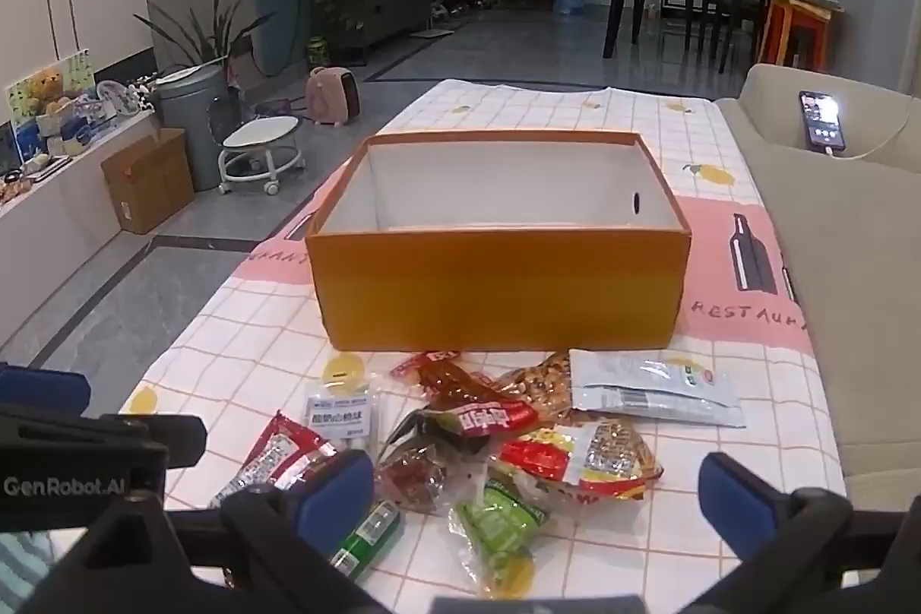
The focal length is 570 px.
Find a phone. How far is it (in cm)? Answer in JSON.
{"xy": [821, 121], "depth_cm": 91.7}
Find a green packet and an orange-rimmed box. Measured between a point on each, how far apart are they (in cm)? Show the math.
Green packet: pixel (497, 526), depth: about 29.7 cm
Orange-rimmed box: pixel (446, 238), depth: about 40.1 cm
Difference across the image: about 17.7 cm
Depth difference = 40.1 - 29.7 = 10.4 cm
Total distance = sqrt(difference across the image^2 + depth difference^2) = sqrt(17.7^2 + 10.4^2) = 20.5 cm
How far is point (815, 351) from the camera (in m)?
0.488
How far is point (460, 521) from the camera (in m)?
0.317
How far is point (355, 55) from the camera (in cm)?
294.8
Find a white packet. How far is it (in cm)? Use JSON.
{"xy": [640, 386], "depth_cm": 41.4}
